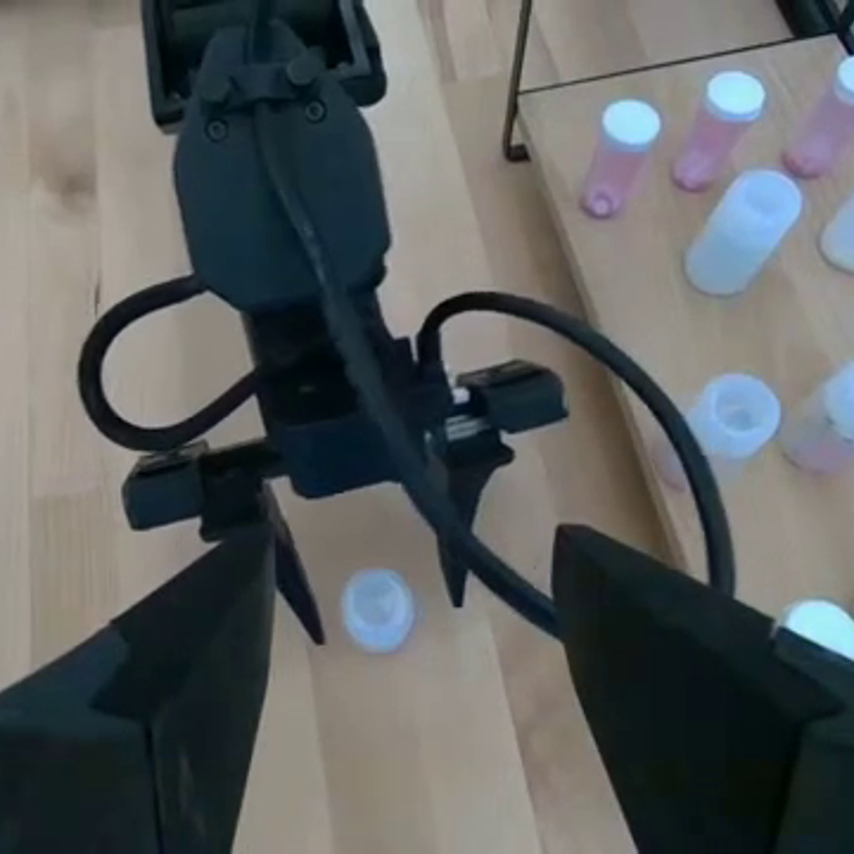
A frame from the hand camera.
Question: Compute the lateral displacement of the medicine bottles from the center of the fingertips. In millimeters, please.
Answer: right by 185 millimetres

Question: From the gripper's perspective, how far above or below its aim is the medicine bottles? In millimeters, please.
Answer: up by 16 millimetres

Question: fingertips to the medicine bottles, forward component along the gripper's axis only? In millimeters, please.
Answer: approx. 259 millimetres

